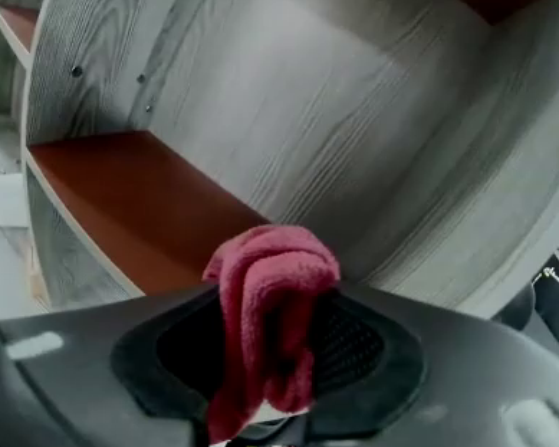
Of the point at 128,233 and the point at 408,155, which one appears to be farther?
the point at 408,155

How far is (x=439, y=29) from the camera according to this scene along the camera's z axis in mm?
105

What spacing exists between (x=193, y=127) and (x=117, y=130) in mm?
78

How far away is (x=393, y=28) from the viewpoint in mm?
115

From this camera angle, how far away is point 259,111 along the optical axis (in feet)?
0.56

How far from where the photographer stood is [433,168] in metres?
0.16

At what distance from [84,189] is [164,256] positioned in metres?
0.07

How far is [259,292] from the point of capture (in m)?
0.08

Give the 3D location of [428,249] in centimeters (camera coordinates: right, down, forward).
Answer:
(14.0, 3.0, 18.9)

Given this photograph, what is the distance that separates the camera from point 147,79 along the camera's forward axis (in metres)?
0.16

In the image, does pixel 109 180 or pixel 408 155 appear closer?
pixel 109 180

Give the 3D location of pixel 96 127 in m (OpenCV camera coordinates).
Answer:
(-0.164, -0.077, 0.145)

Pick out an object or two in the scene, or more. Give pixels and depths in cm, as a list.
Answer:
- dark red cloth (272, 283): 7.5 cm

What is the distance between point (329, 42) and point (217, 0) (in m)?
0.12

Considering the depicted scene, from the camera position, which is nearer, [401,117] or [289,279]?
[289,279]

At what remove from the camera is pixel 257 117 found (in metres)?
0.17

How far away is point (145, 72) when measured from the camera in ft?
0.49

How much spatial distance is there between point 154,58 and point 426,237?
305 mm
